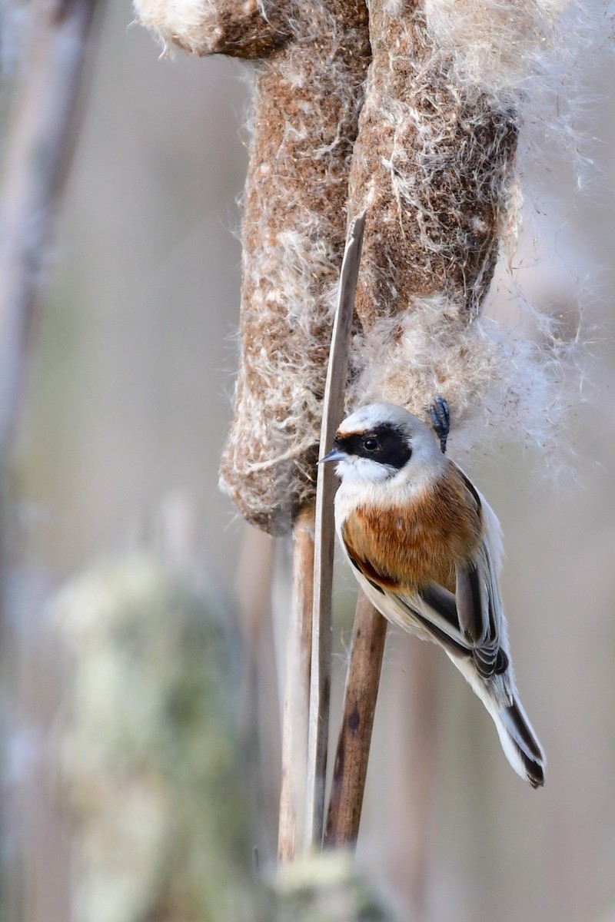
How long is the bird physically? 0.098 m.
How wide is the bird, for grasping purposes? 0.036 m.
